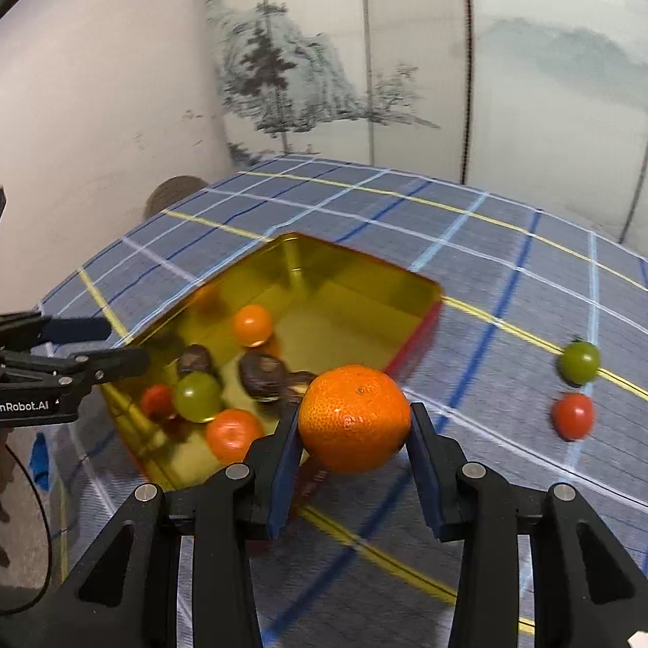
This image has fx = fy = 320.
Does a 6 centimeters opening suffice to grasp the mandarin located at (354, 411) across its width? yes
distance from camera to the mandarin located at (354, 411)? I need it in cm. 10 centimeters
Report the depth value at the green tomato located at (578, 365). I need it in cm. 20 centimeters
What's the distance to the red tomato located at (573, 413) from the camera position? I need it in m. 0.17 meters
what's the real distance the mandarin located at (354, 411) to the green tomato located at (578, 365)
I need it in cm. 21 centimeters
